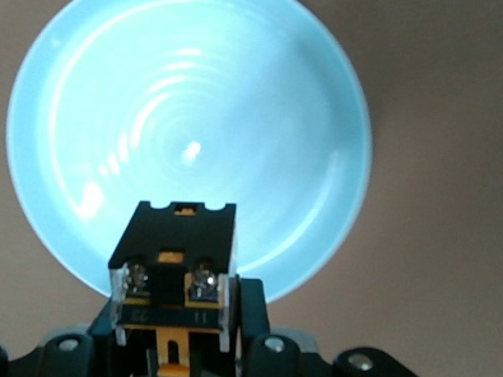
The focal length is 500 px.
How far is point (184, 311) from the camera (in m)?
0.117
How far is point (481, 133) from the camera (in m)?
0.256
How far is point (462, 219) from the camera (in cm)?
26.7
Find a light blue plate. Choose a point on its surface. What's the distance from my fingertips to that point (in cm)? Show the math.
Where the fingertips would meet: at (188, 323), depth: about 16.4 cm
Light blue plate: at (185, 83), depth: about 25.5 cm
Ahead = object depth - fingertip depth = 25.5 - 16.4 = 9.1 cm
Right of the fingertips: about -0.7 cm
Down from the fingertips: about -9.0 cm
Distance = sqrt(ahead^2 + right^2 + down^2) = sqrt(9.1^2 + (-0.7)^2 + (-9.0)^2) = 12.8 cm
